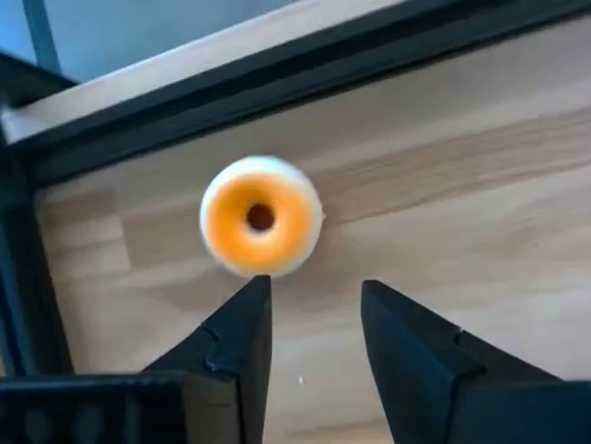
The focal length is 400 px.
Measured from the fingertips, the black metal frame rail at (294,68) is 0.13 meters away.
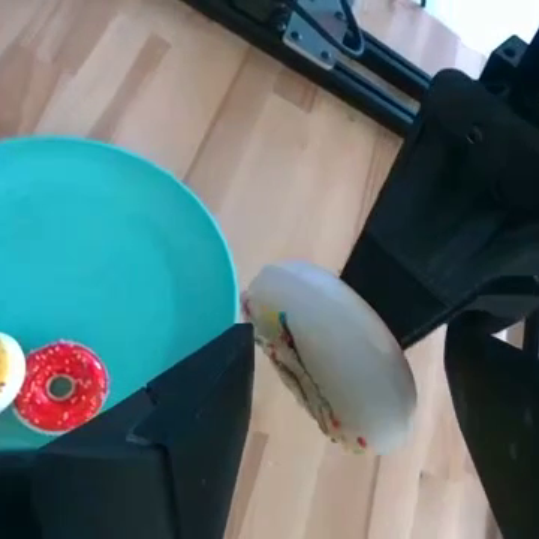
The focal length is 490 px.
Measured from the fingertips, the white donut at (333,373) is 0.01 meters away.
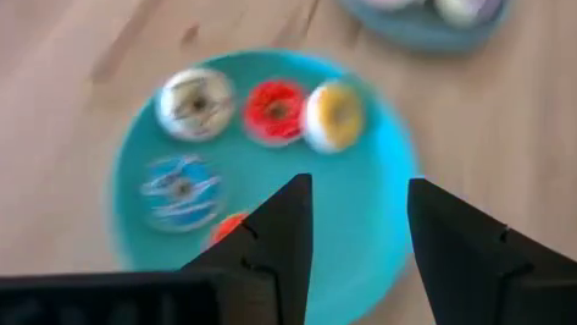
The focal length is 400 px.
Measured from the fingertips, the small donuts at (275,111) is 0.21 meters away.
